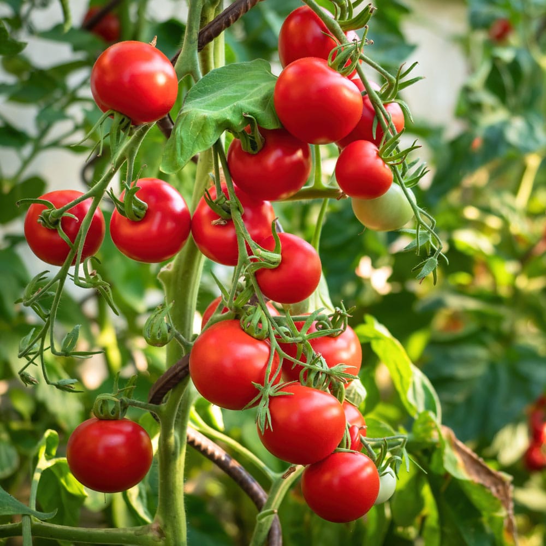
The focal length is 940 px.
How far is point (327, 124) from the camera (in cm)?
52.0
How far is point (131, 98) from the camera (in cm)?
51.0
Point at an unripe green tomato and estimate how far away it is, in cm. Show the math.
Position in the image: (385, 210)
Edges: (355, 215), (414, 201)
Apparent span = sqrt((414 - 355)^2 + (215 - 201)^2) = 61 px
Actual span ≈ 3.8 cm
Depth = focal length * actual span / apparent span = 940 * 3.8 / 61 = 58.6 cm
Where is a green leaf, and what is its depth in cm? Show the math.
Position in the image: (221, 109)
Edges: (161, 167), (270, 70)
Apparent span = sqrt((270 - 161)^2 + (167 - 70)^2) = 146 px
Actual span ≈ 8.3 cm
Depth = focal length * actual span / apparent span = 940 * 8.3 / 146 = 53.4 cm
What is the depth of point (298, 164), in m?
0.546
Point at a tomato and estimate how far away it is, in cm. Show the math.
Position in the image: (230, 365)
Edges: (214, 323), (244, 406)
Apparent span = sqrt((244 - 214)^2 + (406 - 323)^2) = 88 px
Actual span ≈ 4.9 cm
Depth = focal length * actual span / apparent span = 940 * 4.9 / 88 = 52.3 cm
